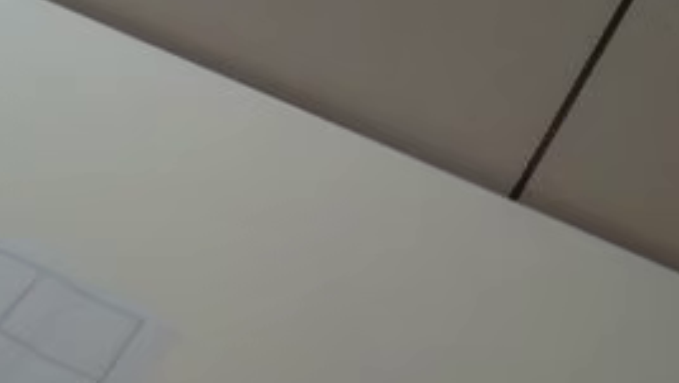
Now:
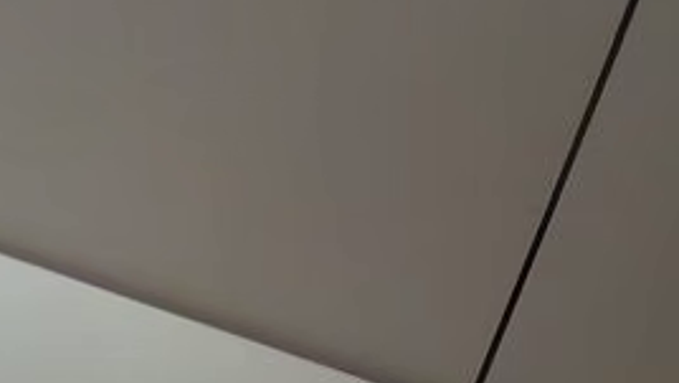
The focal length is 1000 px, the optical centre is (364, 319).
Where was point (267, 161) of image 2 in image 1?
out of view
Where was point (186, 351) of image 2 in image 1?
[197, 105]
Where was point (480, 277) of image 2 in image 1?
[551, 42]
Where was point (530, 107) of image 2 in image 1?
out of view
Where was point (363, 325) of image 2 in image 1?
[405, 89]
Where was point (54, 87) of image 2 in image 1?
out of view
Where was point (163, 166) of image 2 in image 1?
out of view
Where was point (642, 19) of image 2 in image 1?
out of view
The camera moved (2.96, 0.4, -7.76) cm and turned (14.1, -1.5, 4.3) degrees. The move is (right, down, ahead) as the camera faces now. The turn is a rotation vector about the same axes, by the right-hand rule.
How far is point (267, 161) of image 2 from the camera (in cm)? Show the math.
Match in image 1: out of view, so can't triangulate
Estimated depth ≈ 54.9 cm
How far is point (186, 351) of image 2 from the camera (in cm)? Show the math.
Match in image 1: (197, 105)
Lens distortion: small
With the camera's turn undone = (197, 105) rotated by (-14.1, 1.5, -4.3) degrees = (221, 366)
Shift in x = 221 - 186 = 35 px
Pixels from centre = 221 - 364 = -143 px
Depth = (focal length · move right - pixels from centre · move ahead) / shift = (1000 · 2.96 - (-143) · (-7.76)) / 35 = (2960 - 1109.68) / 35 = 1850.32 / 35 = 52.9 cm
